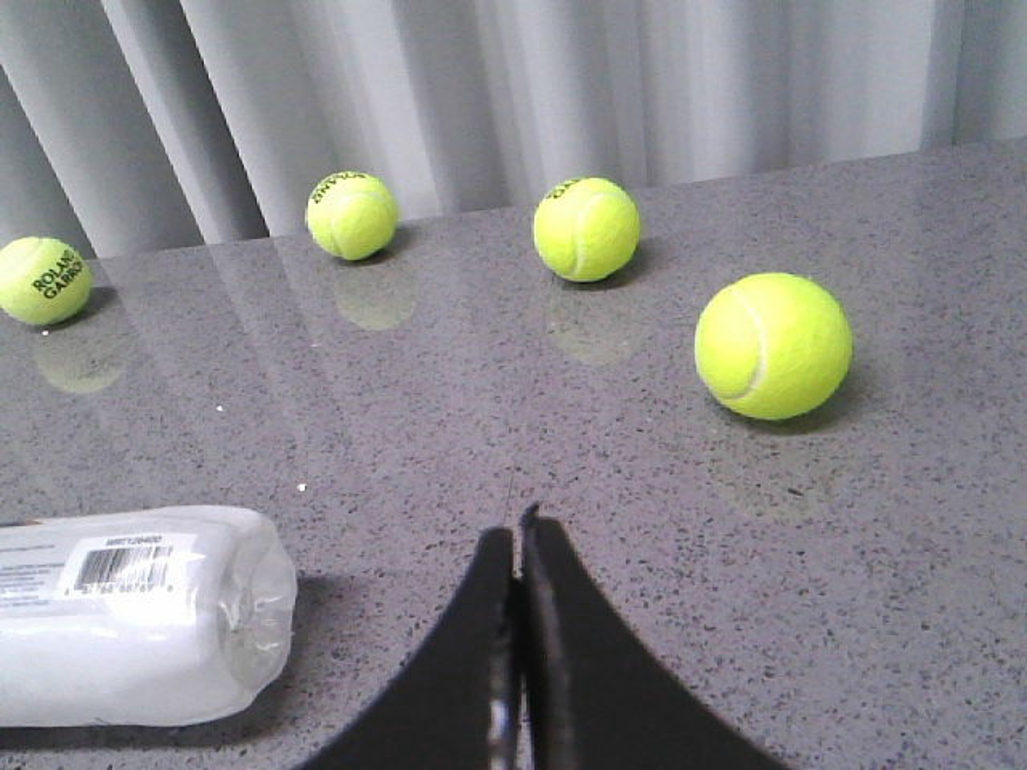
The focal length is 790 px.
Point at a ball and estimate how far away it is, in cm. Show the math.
Location: (772, 332)
Endpoints: (774, 273), (774, 419)
Size in the image = 419 − 273 = 146 px
Real size ≈ 6.5 cm
Distance = focal length × real size ÷ size in the image = 790 × 6.5 ÷ 146 = 35.2 cm
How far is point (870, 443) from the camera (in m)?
0.344
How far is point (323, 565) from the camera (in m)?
0.345
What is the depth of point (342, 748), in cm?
6.4
